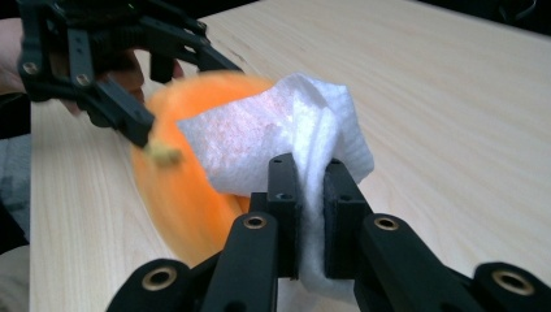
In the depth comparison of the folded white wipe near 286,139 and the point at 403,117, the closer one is the folded white wipe near 286,139.
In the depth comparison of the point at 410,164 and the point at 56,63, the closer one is the point at 56,63.
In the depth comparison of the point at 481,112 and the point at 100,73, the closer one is the point at 100,73.
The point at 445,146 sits 248 mm from the camera.
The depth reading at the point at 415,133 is 262 mm.
